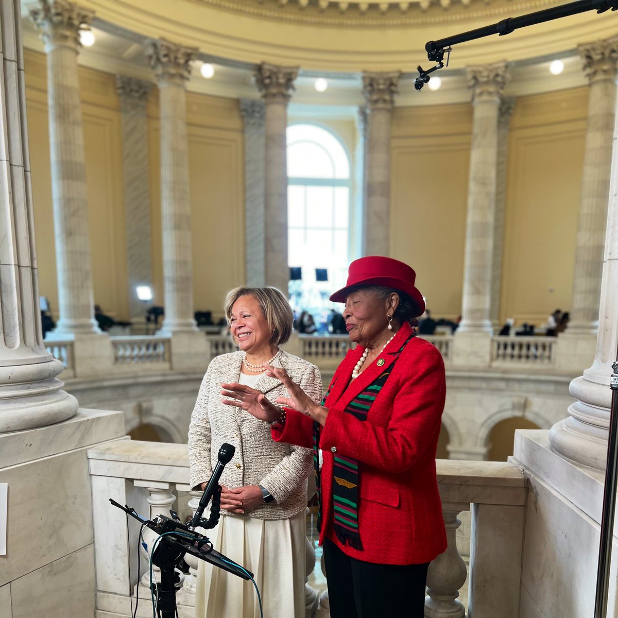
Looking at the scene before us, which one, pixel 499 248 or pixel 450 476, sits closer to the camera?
pixel 450 476

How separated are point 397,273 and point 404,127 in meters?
16.4

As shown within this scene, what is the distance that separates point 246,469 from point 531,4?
14.2 m

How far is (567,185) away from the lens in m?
15.3

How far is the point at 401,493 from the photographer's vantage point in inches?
69.1

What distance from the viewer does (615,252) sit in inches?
84.9

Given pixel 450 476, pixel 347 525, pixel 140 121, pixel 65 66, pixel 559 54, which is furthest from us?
pixel 140 121

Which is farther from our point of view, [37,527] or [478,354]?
[478,354]

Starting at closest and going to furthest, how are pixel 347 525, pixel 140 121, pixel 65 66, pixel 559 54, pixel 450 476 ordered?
pixel 347 525
pixel 450 476
pixel 65 66
pixel 559 54
pixel 140 121

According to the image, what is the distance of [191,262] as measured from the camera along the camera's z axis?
1314 cm

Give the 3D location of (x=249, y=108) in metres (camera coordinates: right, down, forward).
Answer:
(-2.03, -6.78, 16.23)

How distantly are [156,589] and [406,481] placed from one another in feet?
3.37

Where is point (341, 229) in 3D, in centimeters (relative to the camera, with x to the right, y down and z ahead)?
(127, -311, 1889)

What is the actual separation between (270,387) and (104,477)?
4.85 feet

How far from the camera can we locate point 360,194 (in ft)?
58.8

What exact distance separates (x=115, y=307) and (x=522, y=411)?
39.3 ft

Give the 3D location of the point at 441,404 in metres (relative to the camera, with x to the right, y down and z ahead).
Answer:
(0.48, 0.35, 1.75)

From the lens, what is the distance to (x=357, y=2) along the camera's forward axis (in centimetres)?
1309

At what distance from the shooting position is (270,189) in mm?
13484

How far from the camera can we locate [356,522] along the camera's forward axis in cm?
182

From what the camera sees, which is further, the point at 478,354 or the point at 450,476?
the point at 478,354

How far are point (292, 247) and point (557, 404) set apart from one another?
35.6 feet

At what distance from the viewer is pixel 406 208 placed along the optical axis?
17203 mm
